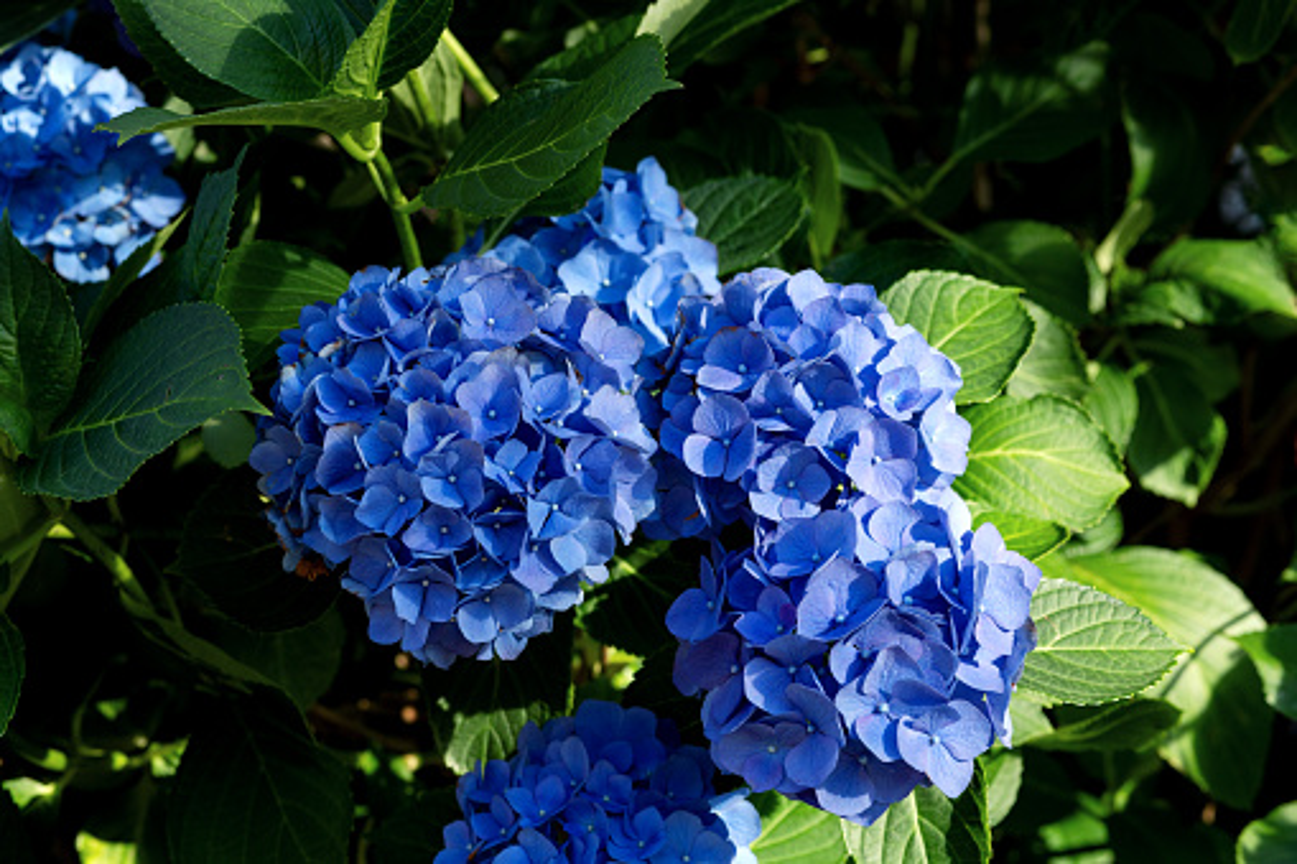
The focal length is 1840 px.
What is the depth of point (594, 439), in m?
0.66
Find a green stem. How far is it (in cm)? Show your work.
Location: (398, 210)
Edge pixels: (378, 151), (416, 268)
Size in the image = √((416 − 378)² + (268 − 151)²) = 123 px
Actual size ≈ 5.2 cm
Distance from the camera = focal length × actual size ÷ size in the image = 1840 × 5.2 ÷ 123 = 77.8 cm
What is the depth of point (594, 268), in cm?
73.3
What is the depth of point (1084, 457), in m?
0.78
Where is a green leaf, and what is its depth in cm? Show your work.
Location: (258, 115)
Edge pixels: (98, 126), (386, 110)
Size in the image = √((386 − 98)² + (126 − 110)²) = 288 px
Actual size ≈ 10.7 cm
Distance from the camera = focal length × actual size ÷ size in the image = 1840 × 10.7 ÷ 288 = 68.4 cm
